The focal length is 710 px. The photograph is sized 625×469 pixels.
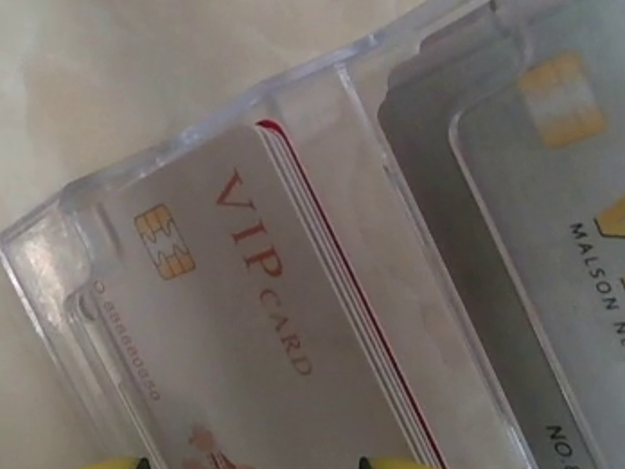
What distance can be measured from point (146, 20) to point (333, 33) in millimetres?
47

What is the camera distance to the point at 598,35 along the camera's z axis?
8.8cm

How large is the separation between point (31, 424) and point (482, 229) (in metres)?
0.083

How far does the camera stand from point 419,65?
0.335 ft

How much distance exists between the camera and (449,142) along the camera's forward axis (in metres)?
0.103

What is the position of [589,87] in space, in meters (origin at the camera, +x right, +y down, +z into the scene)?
(0.034, -0.018, 0.090)

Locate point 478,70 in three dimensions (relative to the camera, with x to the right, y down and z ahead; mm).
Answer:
(22, -22, 97)

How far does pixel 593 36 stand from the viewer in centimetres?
8.8

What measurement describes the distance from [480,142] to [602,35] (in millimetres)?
21

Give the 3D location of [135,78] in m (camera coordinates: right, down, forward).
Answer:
(-0.036, -0.032, 0.141)

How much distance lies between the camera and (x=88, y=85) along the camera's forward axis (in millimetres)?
136

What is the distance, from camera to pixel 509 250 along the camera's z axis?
10.5cm

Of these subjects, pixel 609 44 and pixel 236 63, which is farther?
pixel 236 63

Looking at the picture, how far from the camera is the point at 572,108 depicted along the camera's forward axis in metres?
0.092

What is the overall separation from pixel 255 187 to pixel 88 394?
61mm

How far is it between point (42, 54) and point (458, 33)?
8.0 centimetres

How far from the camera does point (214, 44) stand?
6.00 inches

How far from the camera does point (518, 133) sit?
9.7cm

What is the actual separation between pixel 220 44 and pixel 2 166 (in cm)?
5.5

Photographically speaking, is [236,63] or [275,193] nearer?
[275,193]
